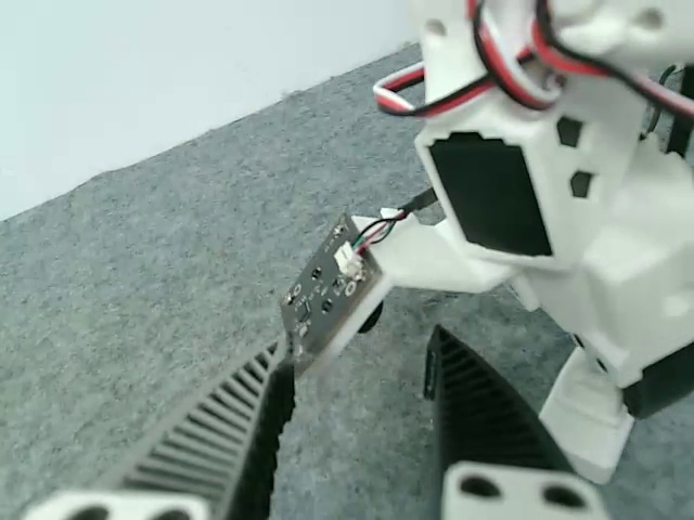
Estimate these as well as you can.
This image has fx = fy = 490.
> Give the depth of the spot at pixel (143,303) relative to the camera. [mm]
321 millimeters.
> How far is the spot at pixel (632,125) to the spot at pixel (325,224) in mm?
231 millimeters.
> the depth at the spot at pixel (332,161) in mm?
375 millimeters.
